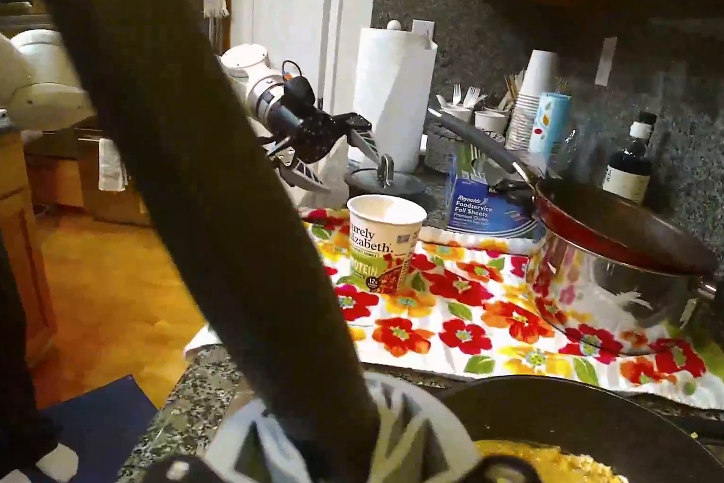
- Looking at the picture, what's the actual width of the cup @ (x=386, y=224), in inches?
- About 2.9 inches
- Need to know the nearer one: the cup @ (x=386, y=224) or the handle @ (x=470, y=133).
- The cup
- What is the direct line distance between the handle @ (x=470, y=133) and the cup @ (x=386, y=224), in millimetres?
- About 201 millimetres
